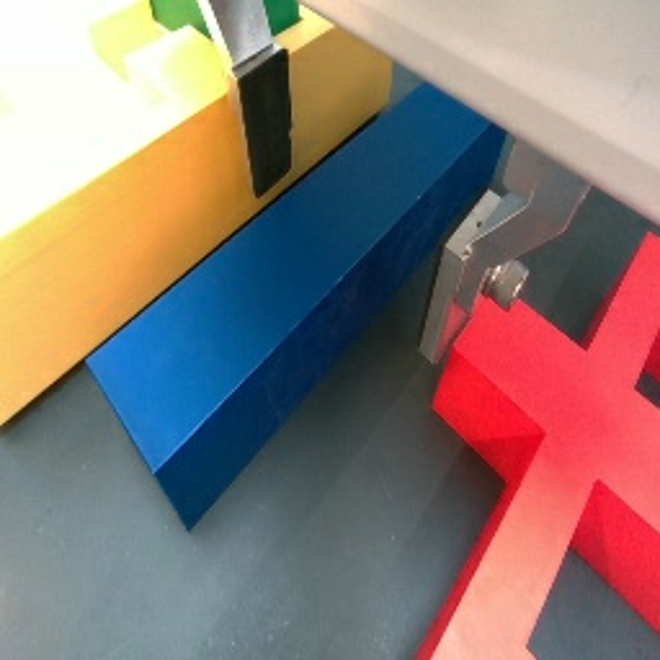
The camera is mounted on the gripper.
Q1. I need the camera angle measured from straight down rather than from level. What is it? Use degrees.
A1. 37 degrees.

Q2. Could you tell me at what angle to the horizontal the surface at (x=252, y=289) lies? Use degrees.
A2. 0 degrees.

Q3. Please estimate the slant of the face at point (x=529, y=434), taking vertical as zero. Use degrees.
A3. 1 degree.

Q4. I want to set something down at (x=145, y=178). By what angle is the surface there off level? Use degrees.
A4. 88 degrees.

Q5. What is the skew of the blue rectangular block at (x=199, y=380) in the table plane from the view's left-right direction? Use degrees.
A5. 47 degrees.

